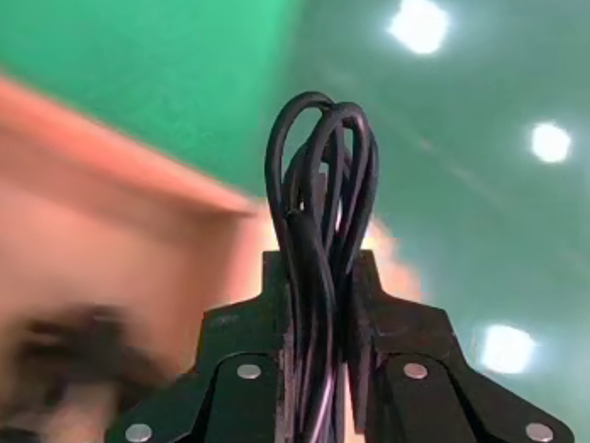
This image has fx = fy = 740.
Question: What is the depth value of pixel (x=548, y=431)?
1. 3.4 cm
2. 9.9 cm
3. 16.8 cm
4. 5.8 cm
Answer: 2.

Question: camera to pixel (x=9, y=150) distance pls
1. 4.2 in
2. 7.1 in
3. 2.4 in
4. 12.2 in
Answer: 4.

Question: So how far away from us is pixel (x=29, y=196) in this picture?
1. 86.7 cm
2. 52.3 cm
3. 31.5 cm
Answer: 3.

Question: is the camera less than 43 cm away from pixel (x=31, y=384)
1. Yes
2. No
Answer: 1.

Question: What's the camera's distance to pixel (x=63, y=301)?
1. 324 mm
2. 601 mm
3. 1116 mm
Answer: 1.

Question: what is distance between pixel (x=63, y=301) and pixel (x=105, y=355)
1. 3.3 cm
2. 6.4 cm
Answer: 1.

